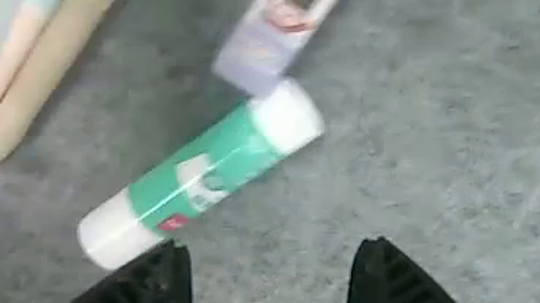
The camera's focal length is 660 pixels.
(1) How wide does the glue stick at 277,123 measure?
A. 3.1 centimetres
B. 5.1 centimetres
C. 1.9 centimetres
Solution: C
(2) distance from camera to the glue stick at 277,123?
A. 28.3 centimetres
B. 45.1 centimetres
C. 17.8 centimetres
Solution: C
